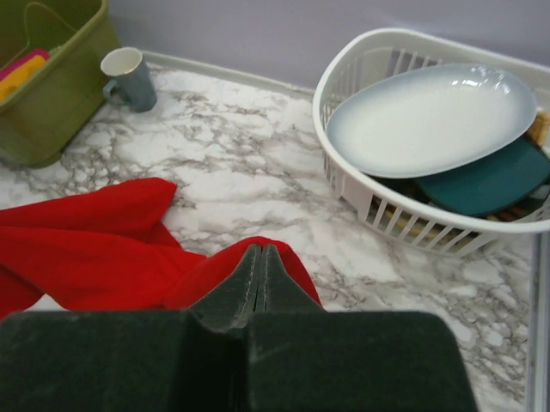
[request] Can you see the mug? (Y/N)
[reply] Y.
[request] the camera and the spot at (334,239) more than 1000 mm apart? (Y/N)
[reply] N.
